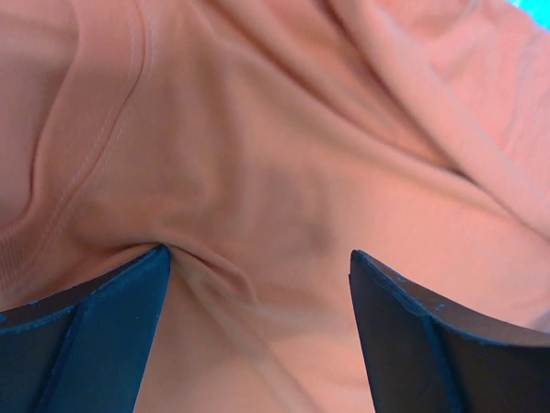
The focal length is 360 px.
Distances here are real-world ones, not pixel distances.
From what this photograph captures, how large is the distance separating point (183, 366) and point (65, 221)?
3.45 inches

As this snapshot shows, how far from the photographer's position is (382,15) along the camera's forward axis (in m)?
0.17

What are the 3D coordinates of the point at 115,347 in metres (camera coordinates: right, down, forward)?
(-0.046, 0.040, 0.101)

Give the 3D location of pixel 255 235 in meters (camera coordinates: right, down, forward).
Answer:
(-0.009, 0.014, 0.171)

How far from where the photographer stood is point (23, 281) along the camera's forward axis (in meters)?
0.13

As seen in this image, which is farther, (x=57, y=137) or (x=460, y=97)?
(x=460, y=97)

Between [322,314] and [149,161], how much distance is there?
0.12m

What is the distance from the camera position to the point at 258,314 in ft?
0.60

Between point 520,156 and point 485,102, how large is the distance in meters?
0.06

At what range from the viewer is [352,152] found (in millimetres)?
185

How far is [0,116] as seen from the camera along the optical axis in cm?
11.6

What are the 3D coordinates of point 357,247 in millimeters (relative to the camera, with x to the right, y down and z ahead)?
(46, 23, 202)

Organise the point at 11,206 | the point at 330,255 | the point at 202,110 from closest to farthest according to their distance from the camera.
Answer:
the point at 11,206 < the point at 202,110 < the point at 330,255

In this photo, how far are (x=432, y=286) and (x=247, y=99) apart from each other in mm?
179

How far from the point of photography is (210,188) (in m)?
0.15

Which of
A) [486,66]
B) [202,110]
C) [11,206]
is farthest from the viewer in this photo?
[486,66]

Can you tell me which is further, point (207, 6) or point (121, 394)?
point (207, 6)

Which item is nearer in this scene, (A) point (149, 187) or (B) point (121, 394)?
(B) point (121, 394)

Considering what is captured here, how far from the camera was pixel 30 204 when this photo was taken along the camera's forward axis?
0.12 metres

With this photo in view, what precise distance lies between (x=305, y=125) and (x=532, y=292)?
276mm

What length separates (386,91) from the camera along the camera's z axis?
7.33 inches

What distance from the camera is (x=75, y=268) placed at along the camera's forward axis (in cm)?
13.6

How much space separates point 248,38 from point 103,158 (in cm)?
7.5
